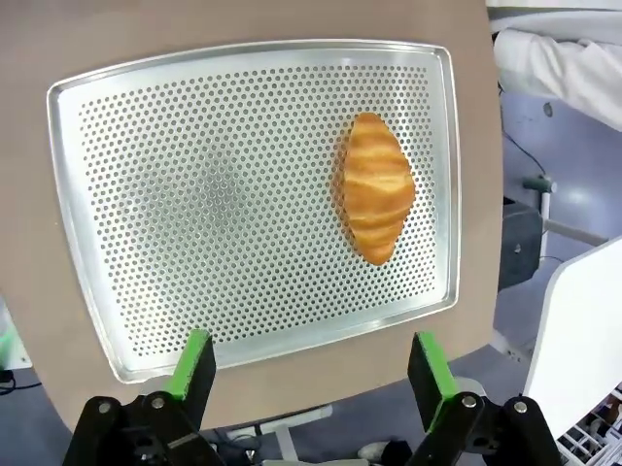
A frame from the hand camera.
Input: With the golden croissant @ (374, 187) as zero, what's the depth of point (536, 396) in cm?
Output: 26.4cm
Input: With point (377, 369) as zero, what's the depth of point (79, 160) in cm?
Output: -14.8cm
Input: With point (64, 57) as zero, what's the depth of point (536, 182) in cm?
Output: 122.7cm
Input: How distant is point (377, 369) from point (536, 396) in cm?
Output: 43.6cm
